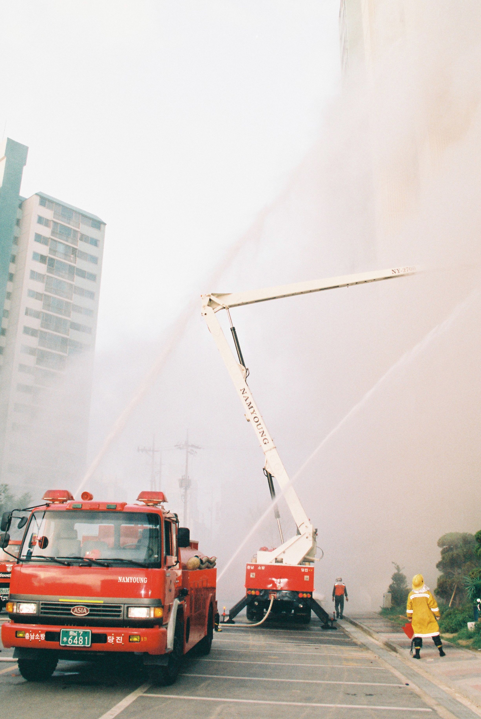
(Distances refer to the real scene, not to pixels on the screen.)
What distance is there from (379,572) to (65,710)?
2849 cm

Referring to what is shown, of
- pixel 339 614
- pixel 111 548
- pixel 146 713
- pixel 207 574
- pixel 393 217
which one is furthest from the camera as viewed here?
pixel 393 217

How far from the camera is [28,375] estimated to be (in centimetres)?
7891

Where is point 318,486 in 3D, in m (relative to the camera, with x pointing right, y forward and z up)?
(4.63, 36.29, -7.49)

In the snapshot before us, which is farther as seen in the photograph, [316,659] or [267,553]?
[267,553]

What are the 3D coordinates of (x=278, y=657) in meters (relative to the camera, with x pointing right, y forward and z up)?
(0.69, 11.12, -5.38)

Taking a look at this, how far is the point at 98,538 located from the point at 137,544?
0.50 m

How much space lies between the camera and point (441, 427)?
32054 millimetres

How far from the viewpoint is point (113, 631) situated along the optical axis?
273 inches

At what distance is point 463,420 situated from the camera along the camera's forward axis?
102ft

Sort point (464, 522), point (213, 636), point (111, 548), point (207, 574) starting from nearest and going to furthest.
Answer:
point (111, 548), point (207, 574), point (213, 636), point (464, 522)

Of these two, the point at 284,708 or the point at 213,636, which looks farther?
the point at 213,636

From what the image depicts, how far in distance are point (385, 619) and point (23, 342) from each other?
69.3m

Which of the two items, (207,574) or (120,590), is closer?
(120,590)

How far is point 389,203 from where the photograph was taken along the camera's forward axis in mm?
38995

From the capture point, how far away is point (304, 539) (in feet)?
52.1

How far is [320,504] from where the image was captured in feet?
122

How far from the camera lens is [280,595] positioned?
15269 millimetres

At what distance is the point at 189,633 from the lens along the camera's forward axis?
8738 millimetres

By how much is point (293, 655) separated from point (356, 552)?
2434 cm

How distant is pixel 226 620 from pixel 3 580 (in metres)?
5.85

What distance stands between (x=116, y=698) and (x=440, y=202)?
27020mm

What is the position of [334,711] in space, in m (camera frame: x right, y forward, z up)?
(1.06, 6.89, -3.95)
